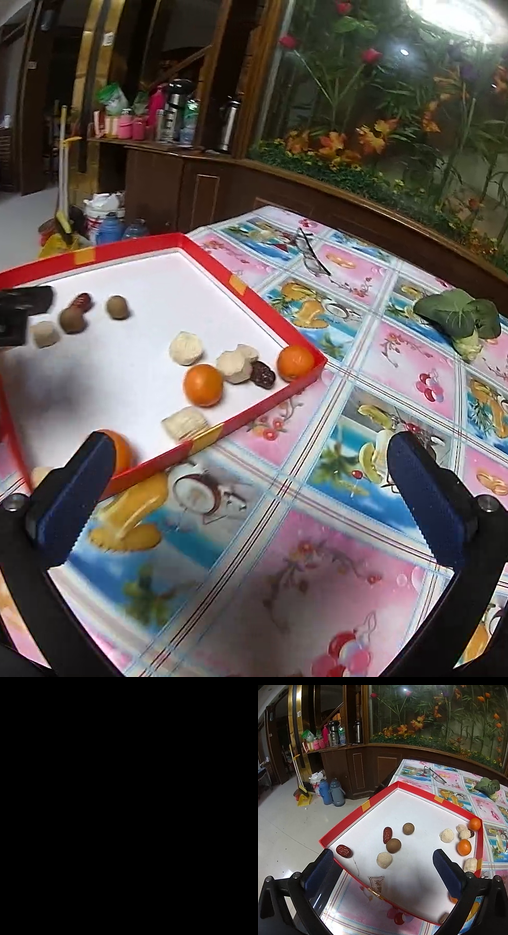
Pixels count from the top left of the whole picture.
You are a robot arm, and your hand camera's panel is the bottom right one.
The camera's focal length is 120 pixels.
**Question:** Compute the depth of point x=416, y=732 in camera coordinates. [inches] Leave out the unit.
**Answer:** 39.1

**Question:** Say how far the red-rimmed tray located at x=377, y=798 is from point x=445, y=845. [inches] Leave out the unit.
**Answer:** 6.8

**Question:** Less than 5.3 inches from the camera: is that where point x=445, y=845 is?
**Answer:** No.

**Question:** What distance is the red-rimmed tray located at x=377, y=798 from the camera at in inches? Leave out the unit.
**Answer:** 10.5

**Question:** Point x=422, y=852 is how far from the camera in inches? Leave out the unit.
**Answer:** 7.2

**Question:** How far is point x=408, y=868 from me, looking through this camera in inches? Leave out the unit.
**Answer:** 6.4

**Question:** How far would I have to move to get from point x=374, y=821 to point x=408, y=868 in a straight line in inches? Leave out the unit.
**Answer:** 4.4

